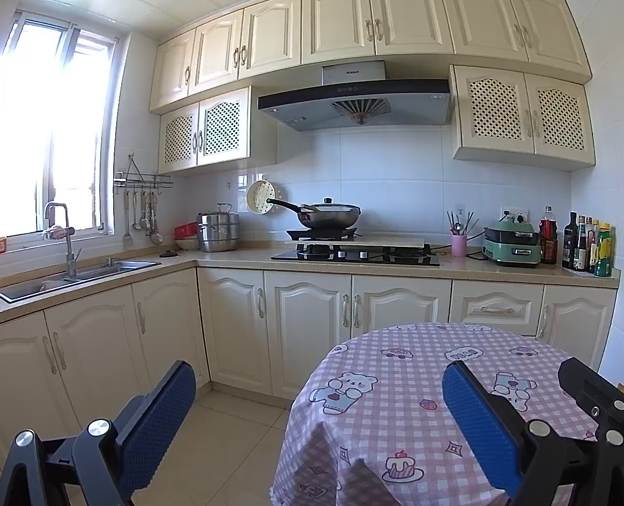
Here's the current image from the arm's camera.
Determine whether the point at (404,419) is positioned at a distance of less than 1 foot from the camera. No
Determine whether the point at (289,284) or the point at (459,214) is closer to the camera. The point at (289,284)
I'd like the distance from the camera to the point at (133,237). 5.7 feet
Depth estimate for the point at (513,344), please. 1.9 feet
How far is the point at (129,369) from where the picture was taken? 3.5 feet
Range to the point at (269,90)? 5.4 feet
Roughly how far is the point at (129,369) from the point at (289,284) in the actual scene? 2.7 feet
